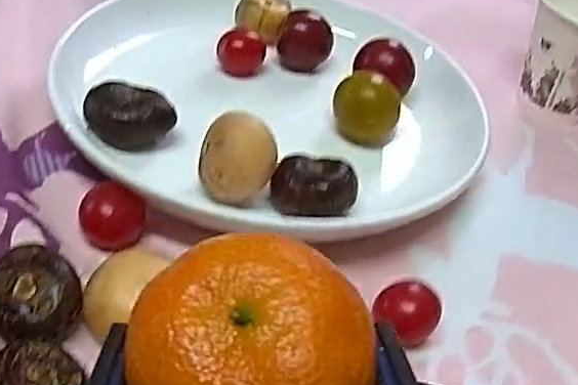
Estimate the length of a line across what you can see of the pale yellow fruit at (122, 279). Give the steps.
Actual span ≈ 4.0 cm
Edge pixels: (87, 327), (147, 248)
Span in the image = √((147 - 87)² + (327 - 248)²) = 99 px
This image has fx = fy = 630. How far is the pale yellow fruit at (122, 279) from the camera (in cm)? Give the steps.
Distance from the camera = focal length × actual span / span in the image = 630 × 4.0 / 99 = 25.5 cm
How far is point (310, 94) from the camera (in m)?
0.397
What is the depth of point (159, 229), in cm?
29.6
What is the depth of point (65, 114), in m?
0.300
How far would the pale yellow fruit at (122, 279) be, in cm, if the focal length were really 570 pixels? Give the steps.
Distance from the camera = focal length × actual span / span in the image = 570 × 4.0 / 99 = 23.0 cm
